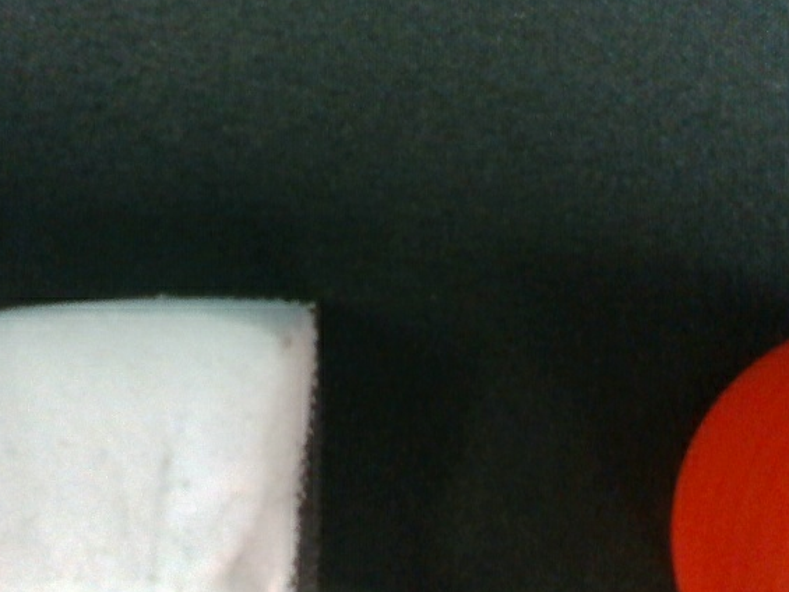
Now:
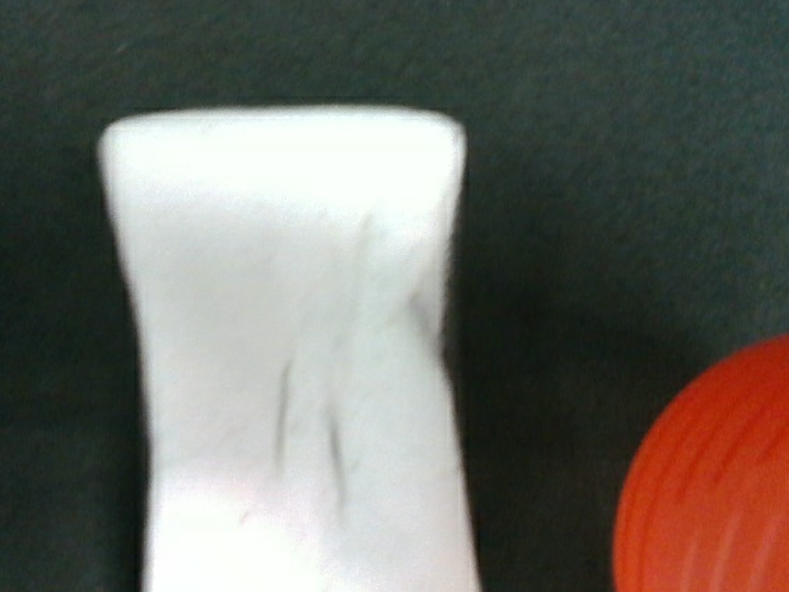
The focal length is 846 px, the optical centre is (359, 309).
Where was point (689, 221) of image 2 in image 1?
[623, 401]
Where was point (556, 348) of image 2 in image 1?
[458, 568]
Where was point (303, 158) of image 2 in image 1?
[71, 383]
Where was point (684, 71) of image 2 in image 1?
[612, 209]
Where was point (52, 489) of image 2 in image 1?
out of view
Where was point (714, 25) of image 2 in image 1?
[648, 148]
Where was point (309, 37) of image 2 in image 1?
[126, 173]
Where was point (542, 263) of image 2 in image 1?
[437, 458]
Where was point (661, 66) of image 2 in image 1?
[581, 202]
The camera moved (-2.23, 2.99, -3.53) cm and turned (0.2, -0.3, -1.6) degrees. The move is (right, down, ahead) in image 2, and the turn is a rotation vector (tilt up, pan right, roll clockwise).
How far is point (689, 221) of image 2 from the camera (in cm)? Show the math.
In image 1: (623, 401)
Lens distortion: small
Corrected for the turn = (623, 401) rotated by (-0.2, 0.3, 1.6) degrees = (625, 412)
Shift in y = 412 − 221 = 191 px
Pixels from centre = 412 − 309 = 103 px
Depth = (focal length × move down − pixels from centre × move ahead) / shift = (846 × 2.99 − 103 × (-3.53)) / 191 = (2529.54 − (-363.59)) / 191 = 2893.13 / 191 = 15.1 cm
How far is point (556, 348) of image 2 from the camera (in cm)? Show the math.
In image 1: (458, 568)
Lens distortion: small
Corrected for the turn = (458, 568) rotated by (-0.2, 0.3, 1.6) degrees = (455, 574)
Shift in y = 574 − 348 = 226 px
Pixels from centre = 574 − 309 = 265 px
Depth = (focal length × move down − pixels from centre × move ahead) / shift = (846 × 2.99 − 265 × (-3.53)) / 226 = (2529.54 − (-935.45)) / 226 = 3464.99 / 226 = 15.3 cm
